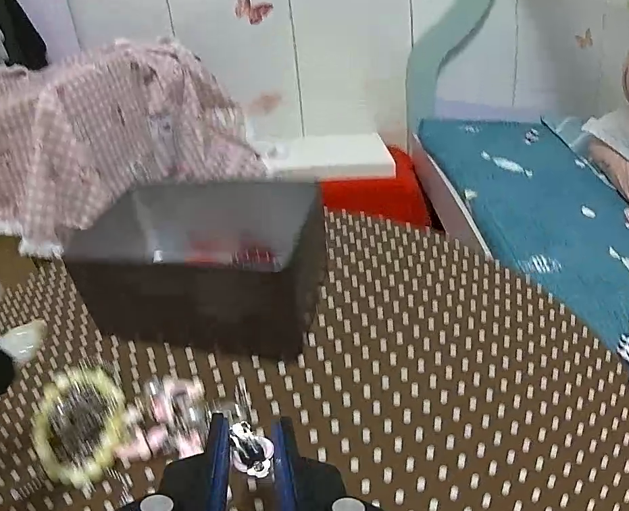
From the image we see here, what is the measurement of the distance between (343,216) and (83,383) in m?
0.245

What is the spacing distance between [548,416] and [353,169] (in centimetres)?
110.9

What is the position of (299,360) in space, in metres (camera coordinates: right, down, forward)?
(-0.008, 0.059, 0.231)

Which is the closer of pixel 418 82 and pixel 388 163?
pixel 388 163

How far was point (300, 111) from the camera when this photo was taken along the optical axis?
144.1 cm

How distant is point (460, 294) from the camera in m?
0.267

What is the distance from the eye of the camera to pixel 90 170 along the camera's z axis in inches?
28.41

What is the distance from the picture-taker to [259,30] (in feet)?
4.149

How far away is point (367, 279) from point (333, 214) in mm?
95

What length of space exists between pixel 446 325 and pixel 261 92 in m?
1.329

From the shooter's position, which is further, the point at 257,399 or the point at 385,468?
the point at 257,399

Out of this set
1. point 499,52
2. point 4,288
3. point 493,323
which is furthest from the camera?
point 499,52

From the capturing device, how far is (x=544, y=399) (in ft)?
0.643

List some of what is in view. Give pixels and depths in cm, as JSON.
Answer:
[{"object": "small silver trinket", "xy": [251, 452], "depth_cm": 12.1}]

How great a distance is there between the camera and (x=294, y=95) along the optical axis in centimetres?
140.7

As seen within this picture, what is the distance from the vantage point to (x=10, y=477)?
161 millimetres

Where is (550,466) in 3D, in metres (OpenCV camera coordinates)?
(0.121, 0.096, 0.163)

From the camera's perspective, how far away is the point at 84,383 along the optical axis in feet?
0.663
